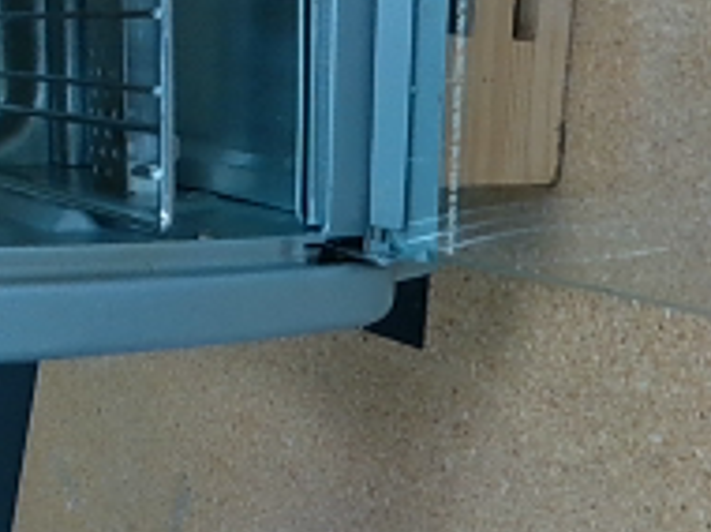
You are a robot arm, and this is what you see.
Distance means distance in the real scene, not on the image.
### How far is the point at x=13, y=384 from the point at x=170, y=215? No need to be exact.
It's about 52 cm.

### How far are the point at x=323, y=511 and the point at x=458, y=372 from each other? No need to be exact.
approx 12 cm

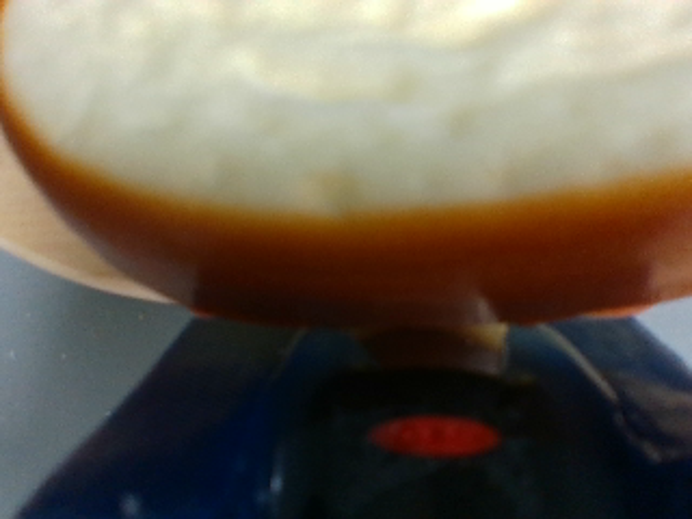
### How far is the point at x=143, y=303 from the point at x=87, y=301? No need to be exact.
It's about 1 cm.

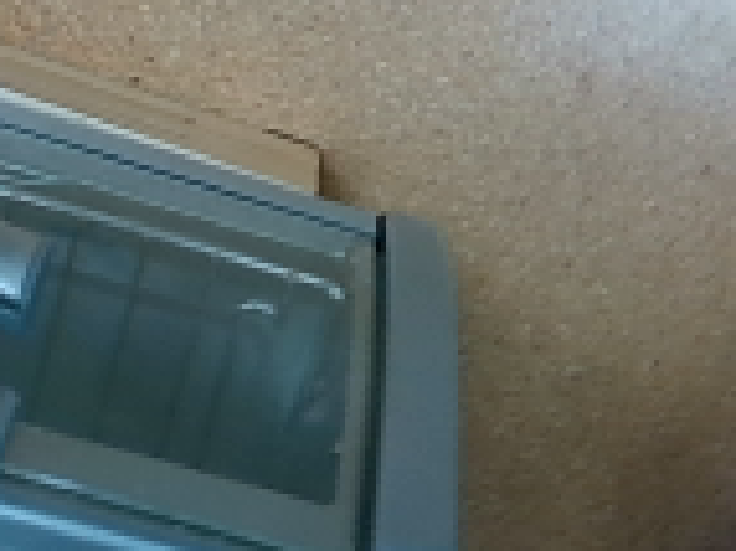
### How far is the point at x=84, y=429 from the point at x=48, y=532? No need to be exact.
It's about 12 cm.

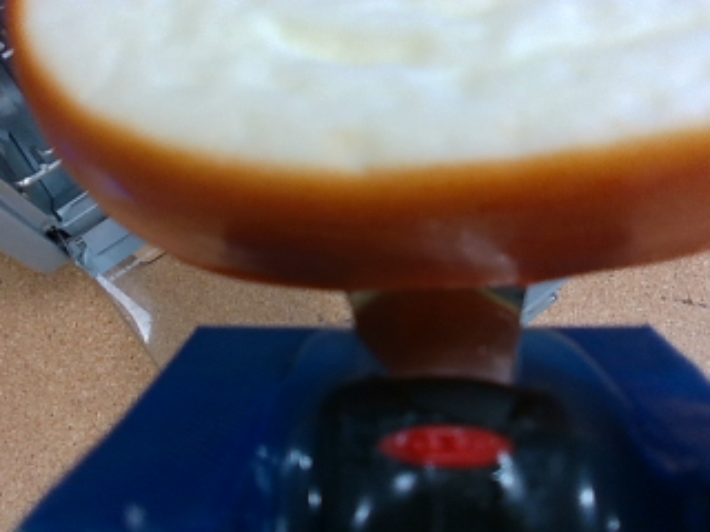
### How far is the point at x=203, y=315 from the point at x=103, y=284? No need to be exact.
It's about 7 cm.

